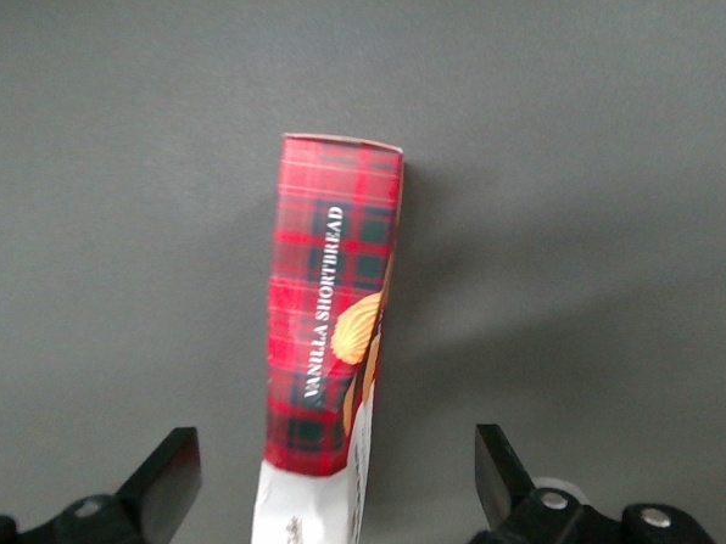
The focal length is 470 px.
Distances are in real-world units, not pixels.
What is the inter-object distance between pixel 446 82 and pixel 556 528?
8.44 inches

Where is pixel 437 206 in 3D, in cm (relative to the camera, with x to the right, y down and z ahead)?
(4.1, -3.6, 25.7)

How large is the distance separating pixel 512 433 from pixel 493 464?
0.562 feet

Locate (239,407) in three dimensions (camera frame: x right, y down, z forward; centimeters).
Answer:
(-7.4, 8.2, 28.4)

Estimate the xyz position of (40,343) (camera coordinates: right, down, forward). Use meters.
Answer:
(-0.194, 0.043, 0.285)

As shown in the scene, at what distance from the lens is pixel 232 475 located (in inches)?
11.51

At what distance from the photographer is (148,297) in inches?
10.84

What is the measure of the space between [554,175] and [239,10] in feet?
0.612

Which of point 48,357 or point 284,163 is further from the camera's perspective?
point 48,357

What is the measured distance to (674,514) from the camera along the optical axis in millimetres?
93

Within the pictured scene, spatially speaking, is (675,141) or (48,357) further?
(48,357)

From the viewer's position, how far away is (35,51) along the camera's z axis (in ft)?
0.838

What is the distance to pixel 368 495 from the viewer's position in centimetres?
28.9

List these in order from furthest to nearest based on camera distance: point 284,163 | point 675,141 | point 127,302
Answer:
point 127,302 → point 675,141 → point 284,163

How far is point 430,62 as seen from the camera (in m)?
0.244

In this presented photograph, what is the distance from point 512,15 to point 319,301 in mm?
180

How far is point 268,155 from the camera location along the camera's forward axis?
25.7 cm

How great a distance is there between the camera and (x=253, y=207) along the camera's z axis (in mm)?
263

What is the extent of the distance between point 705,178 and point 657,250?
0.044 m

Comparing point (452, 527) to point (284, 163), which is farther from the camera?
point (452, 527)

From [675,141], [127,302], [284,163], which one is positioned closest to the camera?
[284,163]

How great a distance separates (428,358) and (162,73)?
21.3 cm

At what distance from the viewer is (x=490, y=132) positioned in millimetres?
249
